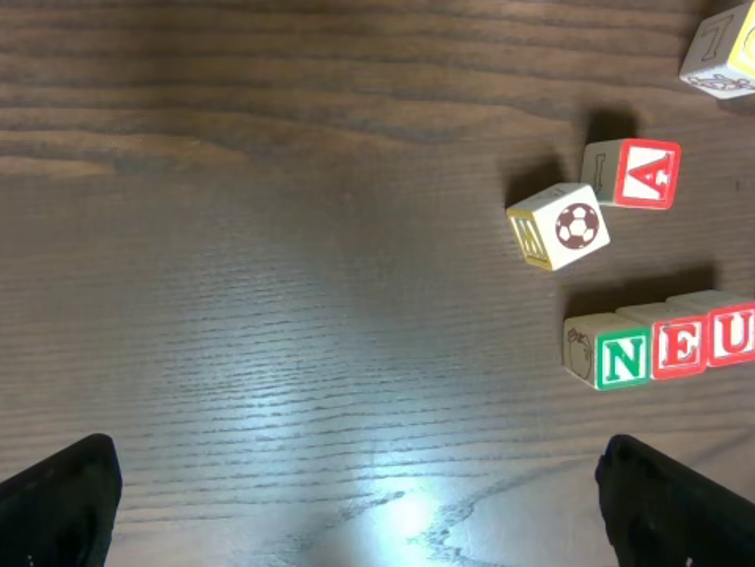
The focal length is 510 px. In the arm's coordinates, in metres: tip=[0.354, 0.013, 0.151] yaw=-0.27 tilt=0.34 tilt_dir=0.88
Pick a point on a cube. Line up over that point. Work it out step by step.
Cube: at (744, 46)
Going straight down, the gripper lands at: (305, 305)
Error right in the image ~ 0.196 m
Error up in the image ~ 0.122 m
Image right, in the arm's axes = (cos(yaw), sin(yaw)) = (cos(-0.27), sin(-0.27)) = (0.964, -0.267)
Image up, in the arm's axes = (-sin(yaw), cos(yaw)) = (0.267, 0.964)
Move = error right * image right + error up * image up = 0.196 * (0.964, -0.267) + 0.122 * (0.267, 0.964) = (0.222, 0.065) m
New position = tip + move = (0.354, 0.013) + (0.222, 0.065) = (0.576, 0.078) m
Distance to move = sqrt(0.222**2 + 0.065**2) = 0.231 m
Lined up to begin with (within 0.02 m)? 0.231 >= 0.02, so no
